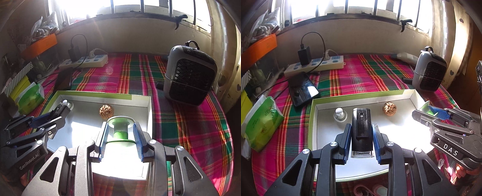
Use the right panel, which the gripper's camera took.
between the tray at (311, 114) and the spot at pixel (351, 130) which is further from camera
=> the tray at (311, 114)
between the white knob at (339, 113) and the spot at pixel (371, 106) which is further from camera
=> the spot at pixel (371, 106)
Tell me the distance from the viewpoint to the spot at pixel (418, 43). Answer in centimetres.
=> roughly 42.5 cm
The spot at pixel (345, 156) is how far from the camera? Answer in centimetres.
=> roughly 6.9 cm
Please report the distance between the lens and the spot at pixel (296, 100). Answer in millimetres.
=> roughly 191 mm
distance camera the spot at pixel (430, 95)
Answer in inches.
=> roughly 9.9 in
